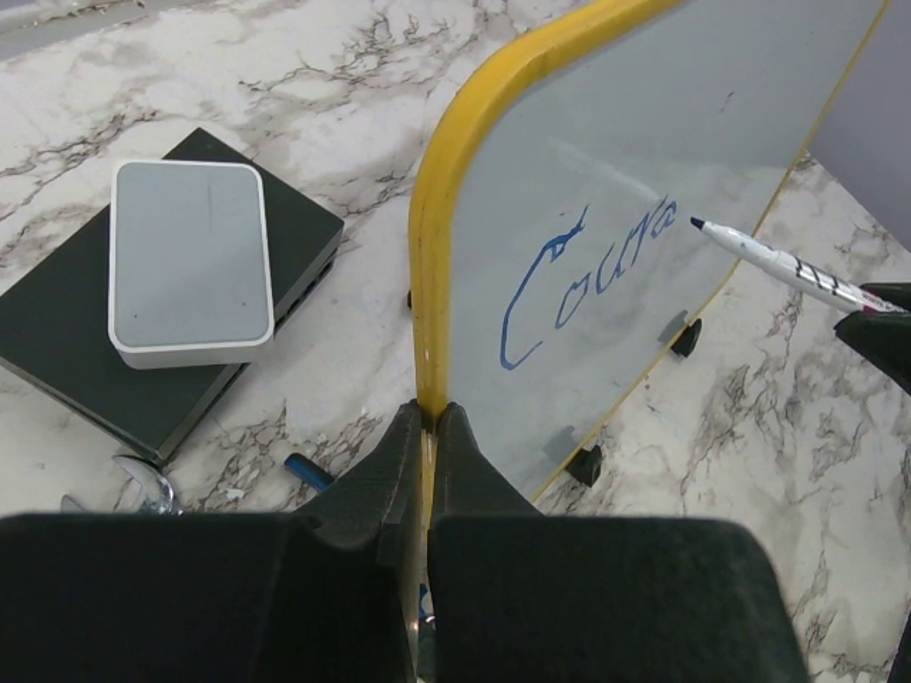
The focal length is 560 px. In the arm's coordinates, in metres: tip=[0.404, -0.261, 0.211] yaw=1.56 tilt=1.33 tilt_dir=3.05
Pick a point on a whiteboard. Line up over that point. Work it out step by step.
Whiteboard: at (580, 269)
Where the gripper would land: (434, 419)
Gap right in the image: about 0.036 m
Gap up in the image: about 0.041 m
Image right, in the arm's axes = (cos(yaw), sin(yaw)) = (cos(1.56), sin(1.56)) = (0.011, 1.000)
Image up, in the arm's axes = (-sin(yaw), cos(yaw)) = (-1.000, 0.011)
Move = gap right * image right + gap up * image up = 0.036 * (0.011, 1.000) + 0.041 * (-1.000, 0.011) = (-0.041, 0.036) m
Target = tip + move = (0.404, -0.261) + (-0.041, 0.036) = (0.363, -0.225) m
Length of the move = sqrt((-0.041)^2 + 0.036^2) = 0.055 m
Lined up before moving (within 0.02 m)? 0.055 >= 0.02, so no
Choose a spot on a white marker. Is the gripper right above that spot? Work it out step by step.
White marker: at (836, 292)
Where the gripper would land: (434, 419)
Gap right in the image: about 0.148 m
Gap up in the image: about 0.060 m
Image right, in the arm's axes = (cos(yaw), sin(yaw)) = (cos(1.56), sin(1.56)) = (0.011, 1.000)
Image up, in the arm's axes = (-sin(yaw), cos(yaw)) = (-1.000, 0.011)
Move = gap right * image right + gap up * image up = 0.148 * (0.011, 1.000) + 0.060 * (-1.000, 0.011) = (-0.058, 0.149) m
Target = tip + move = (0.404, -0.261) + (-0.058, 0.149) = (0.346, -0.112) m
Length of the move = sqrt((-0.058)^2 + 0.149^2) = 0.160 m
Lined up (within 0.02 m)? 0.160 >= 0.02, so no
